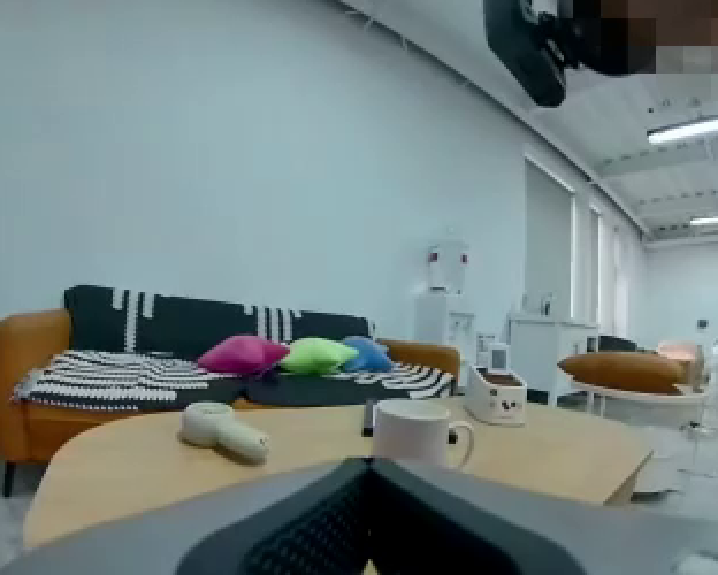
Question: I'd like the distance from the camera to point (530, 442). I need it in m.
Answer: The distance from the camera to point (530, 442) is 0.53m.

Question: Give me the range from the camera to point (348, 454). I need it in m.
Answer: The scene depth at point (348, 454) is 0.45m.

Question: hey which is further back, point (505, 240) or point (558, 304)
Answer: Measured from the camera, the farther of point (505, 240) and point (558, 304) is point (558, 304).

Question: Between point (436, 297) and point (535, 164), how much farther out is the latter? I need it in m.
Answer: The extra depth of point (535, 164) over point (436, 297) is 1.23m.

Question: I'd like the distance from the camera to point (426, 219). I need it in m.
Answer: Point (426, 219) appears at a camera distance of 2.39m.

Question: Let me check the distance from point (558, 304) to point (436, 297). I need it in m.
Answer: The segment joining point (558, 304) and point (436, 297) has a length of 2.30m.

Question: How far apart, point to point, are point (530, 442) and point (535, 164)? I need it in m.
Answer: The Euclidean distance from point (530, 442) to point (535, 164) measures 3.66m.

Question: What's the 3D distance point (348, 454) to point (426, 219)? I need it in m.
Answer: The straight-line distance between point (348, 454) and point (426, 219) is 2.13m.

